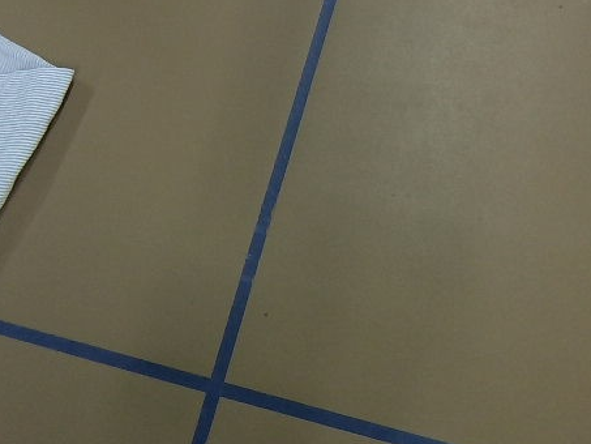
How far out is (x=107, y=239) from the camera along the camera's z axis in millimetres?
455

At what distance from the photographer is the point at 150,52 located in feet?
1.611

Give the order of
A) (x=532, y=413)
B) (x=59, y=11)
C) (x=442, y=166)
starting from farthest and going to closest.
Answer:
(x=59, y=11), (x=442, y=166), (x=532, y=413)

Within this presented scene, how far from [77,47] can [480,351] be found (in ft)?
1.294

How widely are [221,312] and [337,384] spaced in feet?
0.317

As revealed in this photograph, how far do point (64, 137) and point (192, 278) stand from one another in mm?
155

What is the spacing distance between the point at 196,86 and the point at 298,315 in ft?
0.651

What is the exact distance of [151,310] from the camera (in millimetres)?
440

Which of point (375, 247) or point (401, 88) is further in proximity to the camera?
point (401, 88)

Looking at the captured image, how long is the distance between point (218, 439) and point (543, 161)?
12.29 inches

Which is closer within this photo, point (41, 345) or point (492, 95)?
point (41, 345)

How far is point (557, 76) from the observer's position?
18.56 inches

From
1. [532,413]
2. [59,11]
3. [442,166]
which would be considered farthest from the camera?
[59,11]

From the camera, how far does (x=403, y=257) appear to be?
0.442 metres

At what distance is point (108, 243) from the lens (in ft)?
1.490

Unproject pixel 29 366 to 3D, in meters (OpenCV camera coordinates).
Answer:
(-0.188, 0.102, 0.435)

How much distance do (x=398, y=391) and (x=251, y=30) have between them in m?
0.303

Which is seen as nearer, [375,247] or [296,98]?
[375,247]

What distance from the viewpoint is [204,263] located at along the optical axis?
1.467 ft

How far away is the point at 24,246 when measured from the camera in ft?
1.500

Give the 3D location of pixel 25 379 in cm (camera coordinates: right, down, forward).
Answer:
(-19.0, 11.0, 43.2)

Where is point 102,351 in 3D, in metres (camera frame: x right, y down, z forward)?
(-0.137, 0.092, 0.434)

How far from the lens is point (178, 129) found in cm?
47.3
